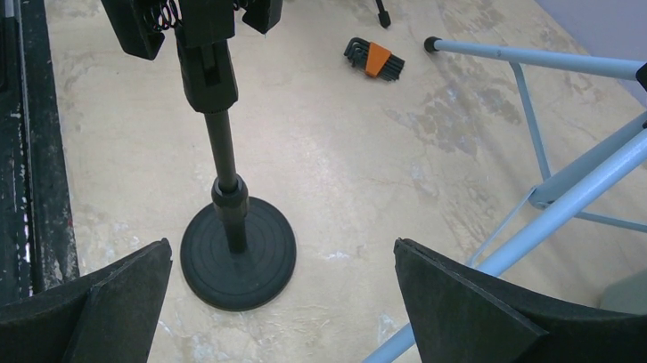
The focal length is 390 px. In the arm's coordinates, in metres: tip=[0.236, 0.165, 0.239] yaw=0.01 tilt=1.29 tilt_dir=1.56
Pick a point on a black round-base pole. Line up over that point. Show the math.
Black round-base pole: at (238, 262)
Going straight down, the gripper lands at: (267, 331)
Gap right in the picture ≈ -0.027 m
Gap up in the picture ≈ 0.056 m
Picture right, in the arm's axes = (cos(yaw), sin(yaw)) = (cos(0.01), sin(0.01)) = (1.000, 0.010)
Picture up, in the arm's axes = (-sin(yaw), cos(yaw)) = (-0.010, 1.000)
Move = gap right · picture right + gap up · picture up = -0.027 · (1.000, 0.010) + 0.056 · (-0.010, 1.000) = (-0.028, 0.056) m
New position = tip + move = (0.236, 0.165) + (-0.028, 0.056) = (0.208, 0.221) m
Length of the move = √((-0.028)² + 0.056²) = 0.063 m
Lined up before moving (within 0.02 m)? 0.063 ≥ 0.02, so no
